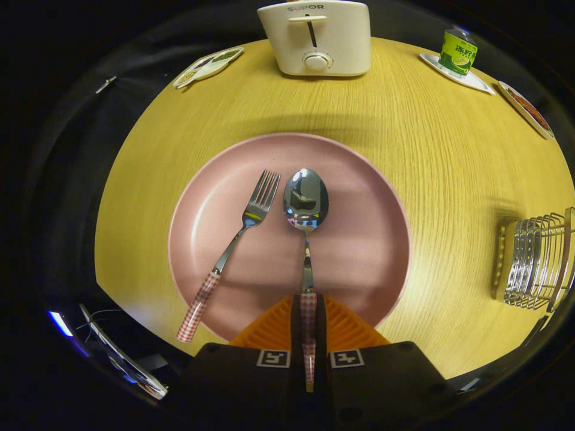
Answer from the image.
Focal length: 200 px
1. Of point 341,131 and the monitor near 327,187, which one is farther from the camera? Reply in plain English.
I'd need a view that shows the monitor, and this one doesn't.
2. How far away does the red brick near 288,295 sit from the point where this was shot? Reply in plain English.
I can't answer that: there isn't a red brick in the photo.
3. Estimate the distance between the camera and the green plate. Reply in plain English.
This photo doesn't show any green plate.
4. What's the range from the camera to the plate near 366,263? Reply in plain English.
Around 140 millimetres.
